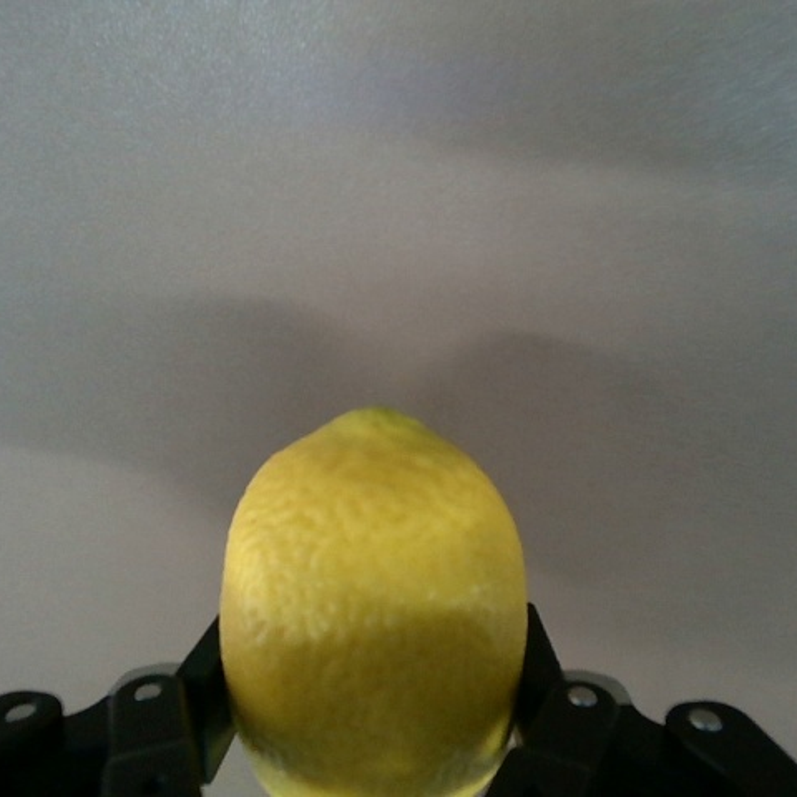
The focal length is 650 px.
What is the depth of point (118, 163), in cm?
16.9
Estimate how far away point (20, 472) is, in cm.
22.3
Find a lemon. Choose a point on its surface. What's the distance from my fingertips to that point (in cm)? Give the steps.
Where the fingertips would meet: at (381, 649), depth: about 16.4 cm
Lemon: at (374, 593), depth: about 10.6 cm
Ahead = object depth - fingertip depth = 10.6 - 16.4 = -5.8 cm
Right of the fingertips: about 0.2 cm
Down from the fingertips: about -3.1 cm
Total distance = sqrt(ahead^2 + right^2 + down^2) = sqrt((-5.8)^2 + 0.2^2 + (-3.1)^2) = 6.6 cm
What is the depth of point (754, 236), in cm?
16.8
